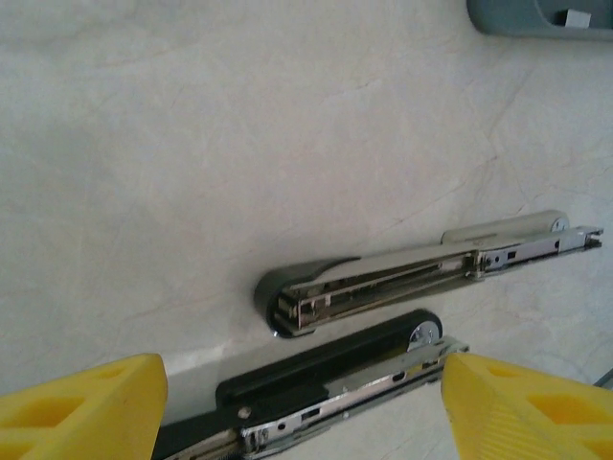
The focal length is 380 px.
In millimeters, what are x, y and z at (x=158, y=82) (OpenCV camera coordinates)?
(-56, -58, 146)

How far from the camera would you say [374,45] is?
194mm

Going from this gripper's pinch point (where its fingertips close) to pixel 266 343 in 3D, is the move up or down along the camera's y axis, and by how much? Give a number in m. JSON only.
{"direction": "down", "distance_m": 0.022}

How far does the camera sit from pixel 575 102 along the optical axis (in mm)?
302

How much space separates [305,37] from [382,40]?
0.157ft

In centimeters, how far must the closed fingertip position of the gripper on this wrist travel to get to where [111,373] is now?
4.3

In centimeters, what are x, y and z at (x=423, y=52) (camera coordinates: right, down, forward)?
(6.9, -10.1, 21.1)

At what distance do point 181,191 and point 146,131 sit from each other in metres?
0.027

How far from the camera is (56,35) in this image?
12.7 cm

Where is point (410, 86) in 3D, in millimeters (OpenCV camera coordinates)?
(62, -81, 211)

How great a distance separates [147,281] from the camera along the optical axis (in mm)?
156

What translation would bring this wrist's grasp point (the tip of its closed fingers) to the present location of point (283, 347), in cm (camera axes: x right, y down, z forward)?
(-1.0, 2.5, 10.3)

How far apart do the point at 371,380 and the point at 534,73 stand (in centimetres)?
24.5

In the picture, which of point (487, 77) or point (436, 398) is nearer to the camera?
point (487, 77)

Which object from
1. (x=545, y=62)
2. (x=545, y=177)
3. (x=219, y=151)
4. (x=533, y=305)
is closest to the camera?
(x=219, y=151)

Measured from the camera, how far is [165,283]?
160 mm

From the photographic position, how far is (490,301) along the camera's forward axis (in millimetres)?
288

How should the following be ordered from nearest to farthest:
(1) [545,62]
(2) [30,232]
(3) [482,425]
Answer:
(3) [482,425] → (2) [30,232] → (1) [545,62]

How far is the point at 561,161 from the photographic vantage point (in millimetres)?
307

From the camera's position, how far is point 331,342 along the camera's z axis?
0.212m

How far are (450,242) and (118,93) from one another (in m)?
0.199

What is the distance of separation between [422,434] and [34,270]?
0.267m

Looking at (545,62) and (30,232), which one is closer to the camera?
(30,232)

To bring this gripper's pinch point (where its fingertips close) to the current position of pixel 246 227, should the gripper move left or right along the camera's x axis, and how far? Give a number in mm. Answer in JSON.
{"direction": "left", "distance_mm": 26}

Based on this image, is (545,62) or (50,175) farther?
(545,62)

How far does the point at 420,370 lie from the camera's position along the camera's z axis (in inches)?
8.32
